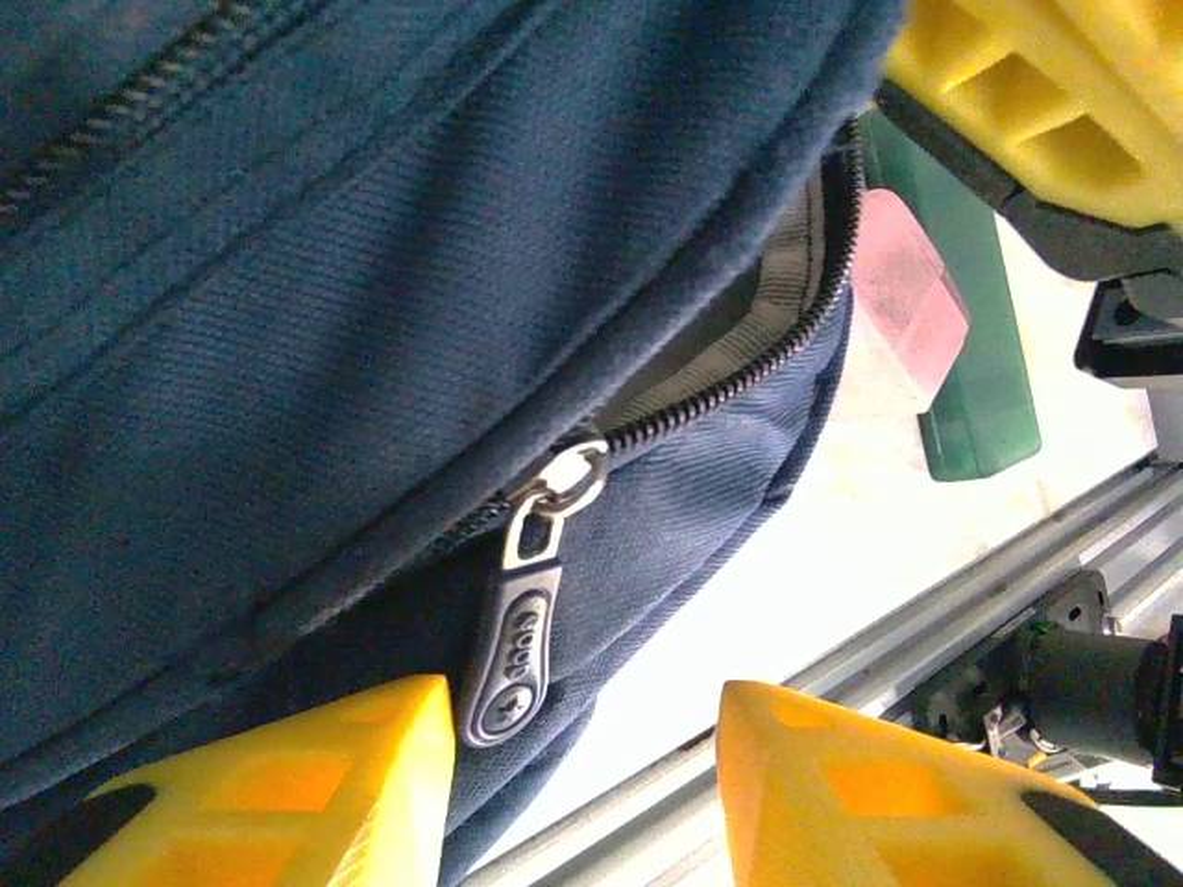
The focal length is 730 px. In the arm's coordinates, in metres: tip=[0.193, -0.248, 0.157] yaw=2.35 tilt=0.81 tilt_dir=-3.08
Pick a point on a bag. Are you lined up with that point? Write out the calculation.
Bag: at (359, 263)
Where the gripper would land if lowered vertically: (540, 699)
Gap right in the picture ≈ -0.034 m
Gap up in the picture ≈ 0.049 m
Picture right, in the arm's axes = (cos(yaw), sin(yaw)) = (cos(2.35), sin(2.35)) = (-0.703, 0.711)
Picture up, in the arm's axes = (-sin(yaw), cos(yaw)) = (-0.711, -0.703)
Move = gap right × picture right + gap up × picture up = -0.034 × (-0.703, 0.711) + 0.049 × (-0.711, -0.703) = (-0.011, -0.059) m
Goal = tip + move = (0.193, -0.248) + (-0.011, -0.059) = (0.182, -0.307) m
Distance to move = √((-0.011)² + (-0.059)²) = 0.060 m
Lined up (within 0.02 m)? 0.060 ≥ 0.02, so no
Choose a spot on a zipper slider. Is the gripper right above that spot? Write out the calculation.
Zipper slider: at (503, 692)
Where the gripper would land if lowered vertically: (540, 699)
Gap right in the picture ≈ -0.006 m
Gap up in the picture ≈ 0.002 m
Picture right, in the arm's axes = (cos(yaw), sin(yaw)) = (cos(2.35), sin(2.35)) = (-0.703, 0.711)
Picture up, in the arm's axes = (-sin(yaw), cos(yaw)) = (-0.711, -0.703)
Move = gap right × picture right + gap up × picture up = -0.006 × (-0.703, 0.711) + 0.002 × (-0.711, -0.703) = (0.003, -0.006) m
Goal = tip + move = (0.193, -0.248) + (0.003, -0.006) = (0.196, -0.254) m
Distance to move = √(0.003² + (-0.006)²) = 0.007 m
Lined up (within 0.02 m)? 0.007 < 0.02, so yes
